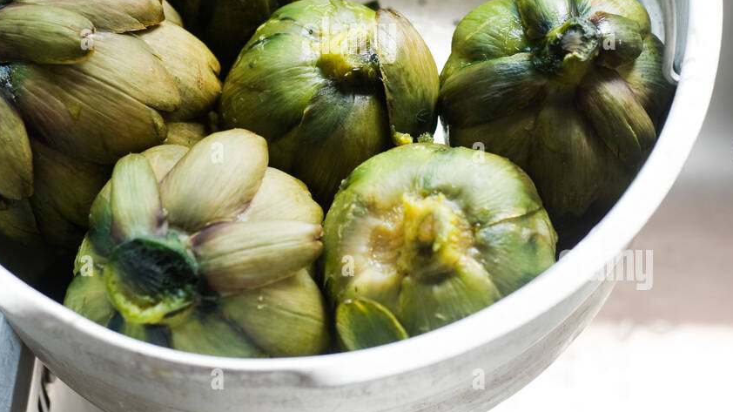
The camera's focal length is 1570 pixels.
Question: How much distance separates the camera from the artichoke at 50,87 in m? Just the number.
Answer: 0.542

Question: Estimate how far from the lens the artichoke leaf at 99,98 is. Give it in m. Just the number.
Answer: 0.542

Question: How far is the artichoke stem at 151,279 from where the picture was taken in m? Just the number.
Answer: 0.500

